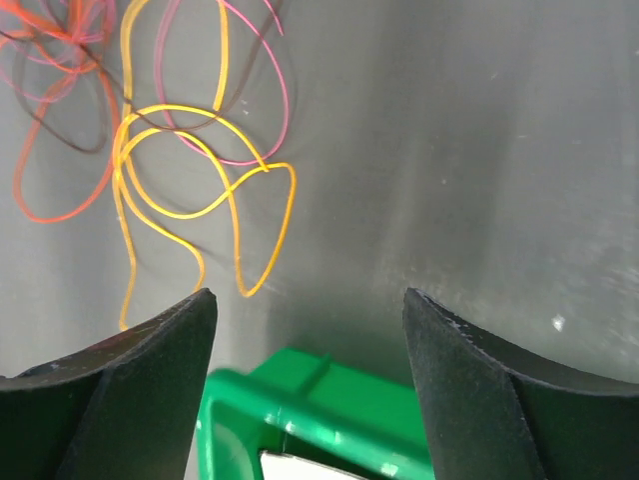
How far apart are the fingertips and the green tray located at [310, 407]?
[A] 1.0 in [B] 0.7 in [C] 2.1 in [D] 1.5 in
C
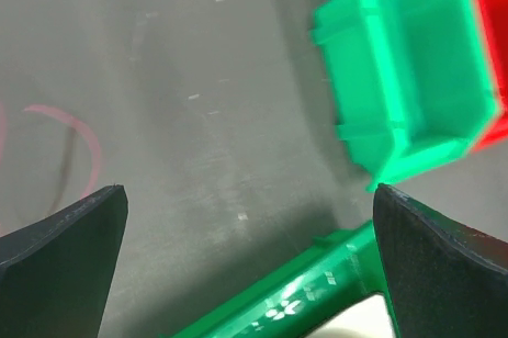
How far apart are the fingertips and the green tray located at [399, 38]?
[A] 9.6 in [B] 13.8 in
B
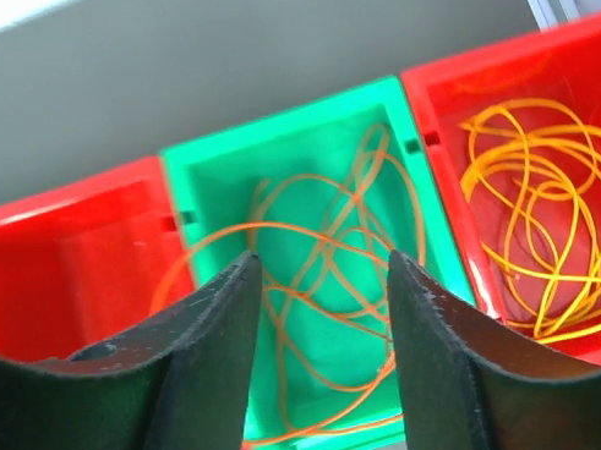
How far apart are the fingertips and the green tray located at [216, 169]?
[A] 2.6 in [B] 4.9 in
B
